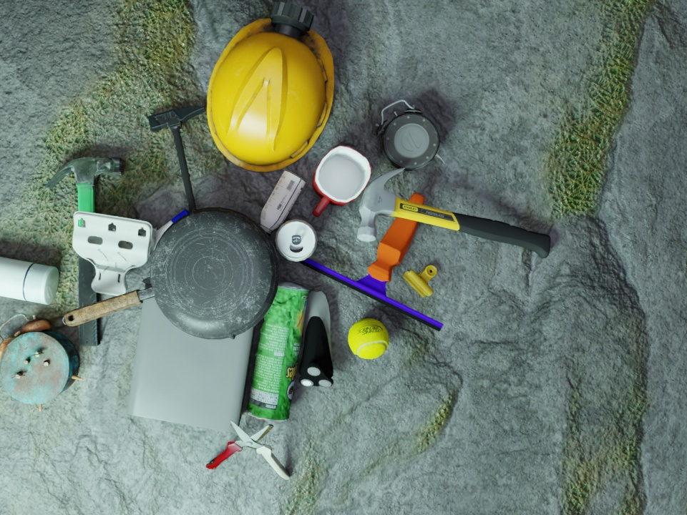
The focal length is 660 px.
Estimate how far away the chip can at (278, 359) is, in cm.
107.4
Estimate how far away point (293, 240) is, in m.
1.005
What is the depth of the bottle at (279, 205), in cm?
108.0
